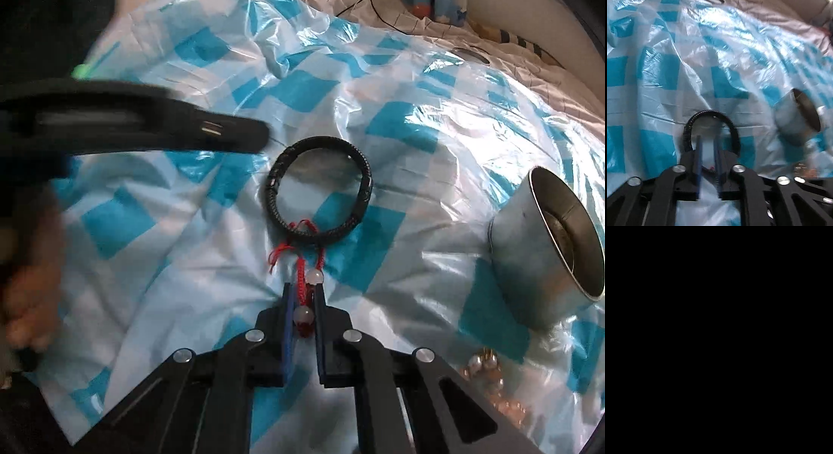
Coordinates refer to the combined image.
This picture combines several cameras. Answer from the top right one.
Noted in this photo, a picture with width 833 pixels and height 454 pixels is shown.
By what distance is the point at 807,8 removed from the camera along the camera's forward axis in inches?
34.53

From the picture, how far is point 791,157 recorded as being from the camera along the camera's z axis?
20.9 centimetres

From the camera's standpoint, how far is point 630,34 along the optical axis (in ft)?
0.60

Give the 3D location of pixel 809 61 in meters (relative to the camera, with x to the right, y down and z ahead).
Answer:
(0.371, -0.201, 0.488)

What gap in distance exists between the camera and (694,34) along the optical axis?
266 mm

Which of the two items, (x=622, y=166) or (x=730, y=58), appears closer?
(x=622, y=166)

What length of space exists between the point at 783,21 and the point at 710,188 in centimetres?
78.0

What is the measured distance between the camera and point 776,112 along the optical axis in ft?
0.79

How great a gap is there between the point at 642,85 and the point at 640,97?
0.01m

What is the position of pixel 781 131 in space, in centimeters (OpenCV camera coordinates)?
(10.3, 3.2, 22.8)

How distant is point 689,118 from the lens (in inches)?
6.51

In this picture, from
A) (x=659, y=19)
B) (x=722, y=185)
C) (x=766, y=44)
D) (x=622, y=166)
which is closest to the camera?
(x=722, y=185)

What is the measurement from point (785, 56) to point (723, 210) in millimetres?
417

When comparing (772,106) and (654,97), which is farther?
(772,106)

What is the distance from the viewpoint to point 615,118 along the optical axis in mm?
135

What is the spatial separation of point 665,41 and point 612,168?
0.589 feet

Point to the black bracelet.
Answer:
[714,124]

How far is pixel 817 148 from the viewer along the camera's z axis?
24.6 cm
